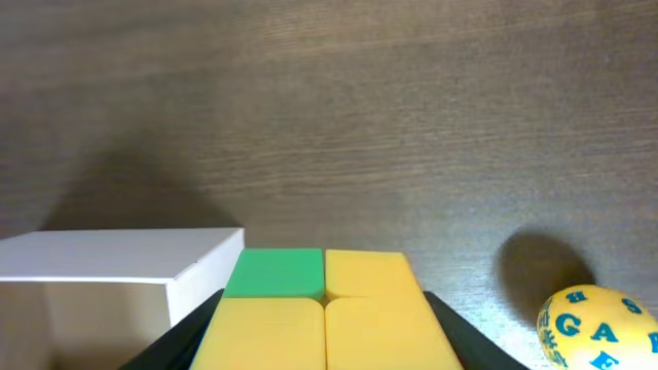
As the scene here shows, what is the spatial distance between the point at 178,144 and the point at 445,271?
0.232 meters

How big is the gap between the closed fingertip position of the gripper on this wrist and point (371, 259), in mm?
19

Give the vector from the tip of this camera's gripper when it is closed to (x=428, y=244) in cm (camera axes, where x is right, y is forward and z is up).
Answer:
(7.8, 16.0, -1.1)

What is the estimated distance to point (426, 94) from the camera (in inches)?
9.51

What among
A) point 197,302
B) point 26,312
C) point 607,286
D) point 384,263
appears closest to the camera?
point 384,263

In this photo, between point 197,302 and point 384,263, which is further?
point 197,302

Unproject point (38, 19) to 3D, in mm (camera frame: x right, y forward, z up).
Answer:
(-229, 263, 131)

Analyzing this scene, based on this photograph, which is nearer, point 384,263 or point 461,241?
point 384,263

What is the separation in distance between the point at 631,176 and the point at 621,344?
0.118m

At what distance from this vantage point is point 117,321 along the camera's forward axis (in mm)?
288

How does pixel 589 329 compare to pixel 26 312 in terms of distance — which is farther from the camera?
pixel 26 312

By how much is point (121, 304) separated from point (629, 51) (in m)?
0.435

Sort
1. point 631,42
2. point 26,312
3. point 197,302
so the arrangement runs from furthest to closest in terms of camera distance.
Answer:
point 26,312, point 631,42, point 197,302

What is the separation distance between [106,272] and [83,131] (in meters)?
0.153

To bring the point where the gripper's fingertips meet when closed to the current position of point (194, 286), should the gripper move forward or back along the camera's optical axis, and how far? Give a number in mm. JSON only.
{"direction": "forward", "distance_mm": 92}

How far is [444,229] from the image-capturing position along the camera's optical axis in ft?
0.828

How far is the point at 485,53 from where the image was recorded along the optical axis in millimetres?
235

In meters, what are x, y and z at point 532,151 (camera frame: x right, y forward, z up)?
(0.149, 0.240, 0.023)

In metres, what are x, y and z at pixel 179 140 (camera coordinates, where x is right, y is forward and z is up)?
(-0.116, 0.263, 0.034)

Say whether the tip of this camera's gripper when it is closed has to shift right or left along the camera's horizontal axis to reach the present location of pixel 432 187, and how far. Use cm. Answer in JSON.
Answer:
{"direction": "right", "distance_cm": 8.0}

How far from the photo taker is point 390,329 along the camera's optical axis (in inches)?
2.76

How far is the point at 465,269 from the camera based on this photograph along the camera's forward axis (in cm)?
25.5

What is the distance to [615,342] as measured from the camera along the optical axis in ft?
0.630

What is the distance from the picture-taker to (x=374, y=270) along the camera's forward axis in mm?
90

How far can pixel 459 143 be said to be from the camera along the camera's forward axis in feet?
0.800

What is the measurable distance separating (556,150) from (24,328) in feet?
1.441

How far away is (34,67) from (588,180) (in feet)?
1.437
